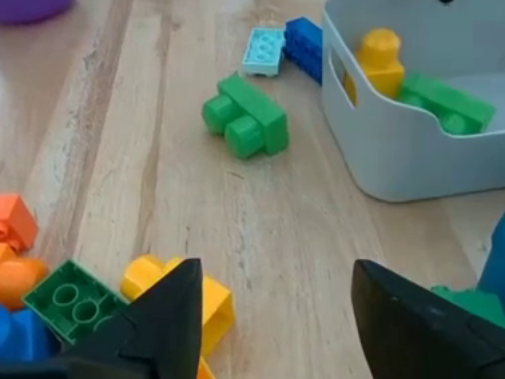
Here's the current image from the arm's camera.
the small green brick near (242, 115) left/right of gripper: left
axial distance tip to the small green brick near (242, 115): 219mm
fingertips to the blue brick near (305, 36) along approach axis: 294mm
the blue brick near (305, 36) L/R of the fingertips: right
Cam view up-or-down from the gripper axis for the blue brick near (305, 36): up
